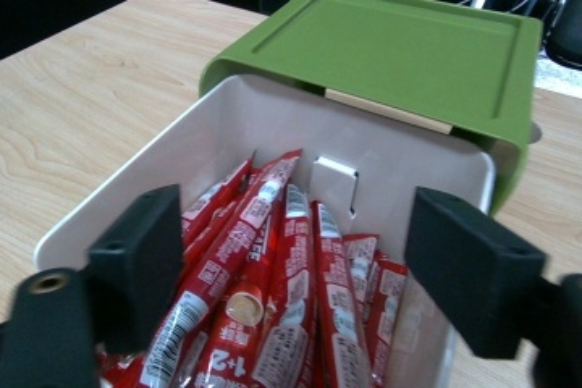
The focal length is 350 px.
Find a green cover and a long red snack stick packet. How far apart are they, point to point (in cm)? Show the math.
Green cover: pixel (435, 59), depth ≈ 17.6 cm
Long red snack stick packet: pixel (215, 270), depth ≈ 14.1 cm
Difference across the image ≈ 14.5 cm
Depth difference = 17.6 − 14.1 = 3.5 cm
Straight-line distance = √(difference across the image² + depth difference²) = √(14.5² + 3.5²) = 14.9 cm
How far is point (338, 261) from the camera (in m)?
0.164
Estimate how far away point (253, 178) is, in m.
0.211
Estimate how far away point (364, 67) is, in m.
0.171
